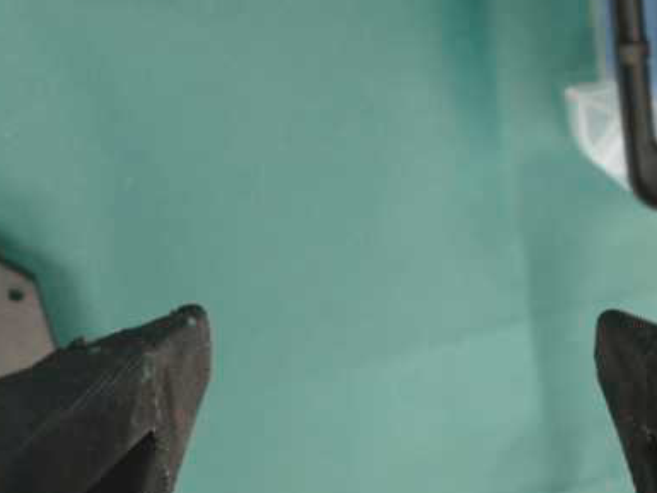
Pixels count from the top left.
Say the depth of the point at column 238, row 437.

Estimated at 41.7 cm.

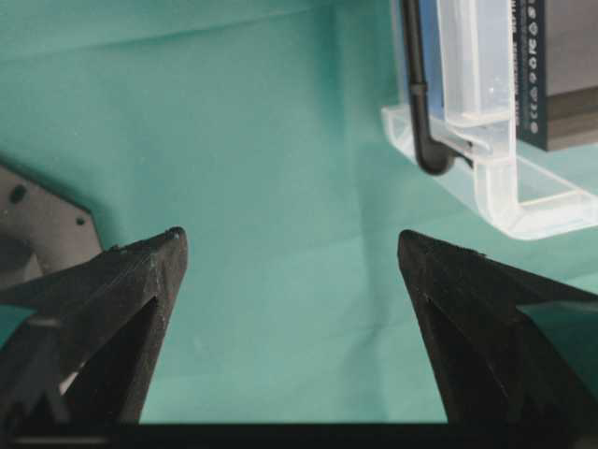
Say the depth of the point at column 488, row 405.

Estimated at 12.3 cm.

